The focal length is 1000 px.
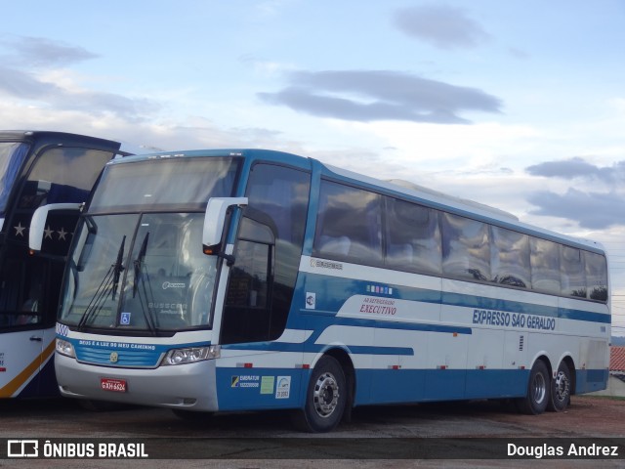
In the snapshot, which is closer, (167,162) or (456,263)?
(167,162)

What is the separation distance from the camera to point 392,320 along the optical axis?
14641 mm

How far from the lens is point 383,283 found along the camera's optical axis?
47.1 ft

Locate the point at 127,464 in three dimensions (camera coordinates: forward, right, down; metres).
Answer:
(9.68, -1.80, 2.23)

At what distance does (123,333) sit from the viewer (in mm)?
11664

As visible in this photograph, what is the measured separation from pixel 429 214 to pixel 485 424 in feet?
11.9

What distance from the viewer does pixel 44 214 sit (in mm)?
12719

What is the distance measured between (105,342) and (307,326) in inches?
101

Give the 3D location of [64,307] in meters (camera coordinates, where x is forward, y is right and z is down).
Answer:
(12.48, -3.10, 0.91)

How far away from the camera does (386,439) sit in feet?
42.5

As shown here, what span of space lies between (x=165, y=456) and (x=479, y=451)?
412 cm

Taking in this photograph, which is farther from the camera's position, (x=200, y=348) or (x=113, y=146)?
(x=113, y=146)

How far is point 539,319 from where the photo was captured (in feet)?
63.8

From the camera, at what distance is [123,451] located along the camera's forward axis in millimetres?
10391

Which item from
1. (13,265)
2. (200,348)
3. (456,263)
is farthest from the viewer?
(456,263)

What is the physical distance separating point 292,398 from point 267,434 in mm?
642

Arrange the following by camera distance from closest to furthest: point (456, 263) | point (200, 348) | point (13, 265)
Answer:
point (200, 348) < point (13, 265) < point (456, 263)

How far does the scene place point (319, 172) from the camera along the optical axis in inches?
527

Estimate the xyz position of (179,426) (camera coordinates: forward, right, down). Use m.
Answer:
(13.27, -1.78, 2.56)

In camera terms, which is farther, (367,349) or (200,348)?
(367,349)

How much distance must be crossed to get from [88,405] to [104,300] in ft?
11.6

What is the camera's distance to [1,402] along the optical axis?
15.6 metres

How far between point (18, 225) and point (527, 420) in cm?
955
